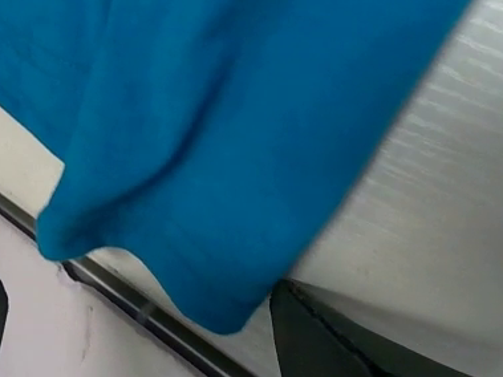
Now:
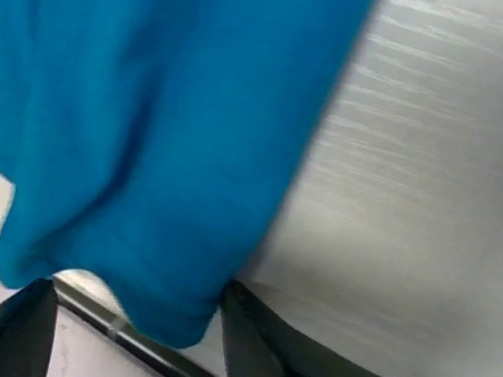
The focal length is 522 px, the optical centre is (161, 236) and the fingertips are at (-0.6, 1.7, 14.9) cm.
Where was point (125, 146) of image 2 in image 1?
[188, 128]
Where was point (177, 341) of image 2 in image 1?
[221, 326]
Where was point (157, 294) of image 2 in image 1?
[206, 277]
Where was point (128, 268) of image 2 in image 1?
[175, 250]
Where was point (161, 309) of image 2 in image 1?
[208, 293]
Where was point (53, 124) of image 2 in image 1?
[116, 99]
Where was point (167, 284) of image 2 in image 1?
[218, 269]
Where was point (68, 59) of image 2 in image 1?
[138, 36]
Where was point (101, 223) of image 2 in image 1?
[152, 204]
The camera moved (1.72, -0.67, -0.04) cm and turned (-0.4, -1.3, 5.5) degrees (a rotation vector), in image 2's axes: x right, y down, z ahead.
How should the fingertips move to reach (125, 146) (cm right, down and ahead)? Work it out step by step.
Match in image 1: (188, 128)
Lens distortion: small
Without the rotation = (188, 128) rotated by (0.4, 1.3, -5.5) degrees = (189, 121)
Disparity in x = 189 − 125 = 64 px
Pixels from centre = 189 − 161 = 28 px
Depth = (focal length × move right − pixels from centre × move ahead) ÷ disparity = (522 × 1.72 − 28 × (-0.04)) ÷ 64 = (897.84 − (-1.12)) ÷ 64 = 898.96 ÷ 64 = 14.0 cm
Right of the camera = (x − centre x) × depth ÷ focal length = (125 − 161) × 14.0 ÷ 522 = -1.0 cm
Down from the camera = (y − centre y) × depth ÷ focal length = (146 − 236) × 14.0 ÷ 522 = -2.4 cm
Offset = (right, down, depth) − fingertips = (-1.0, -2.4, 14.0) − (-0.6, 1.7, 14.9) = (-0.4, -4.1, -0.9) cm
Between the fingers? no
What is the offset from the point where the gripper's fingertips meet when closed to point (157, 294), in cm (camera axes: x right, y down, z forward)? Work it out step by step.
Match in image 1: (206, 277)
Lens distortion: small
Without the rotation = (206, 277) rotated by (0.4, 1.3, -5.5) degrees = (221, 268)
Disparity in x = 221 − 157 = 64 px
Pixels from centre = 221 − 161 = 60 px
Depth = (focal length × move right − pixels from centre × move ahead) ÷ disparity = (522 × 1.72 − 60 × (-0.04)) ÷ 64 = (897.84 − (-2.4)) ÷ 64 = 900.24 ÷ 64 = 14.1 cm
Right of the camera = (x − centre x) × depth ÷ focal length = (157 − 161) × 14.1 ÷ 522 = -0.1 cm
Down from the camera = (y − centre y) × depth ÷ focal length = (294 − 236) × 14.1 ÷ 522 = 1.6 cm
Offset = (right, down, depth) − fingertips = (-0.1, 1.6, 14.1) − (-0.6, 1.7, 14.9) = (0.5, -0.1, -0.8) cm
Between the fingers? yes
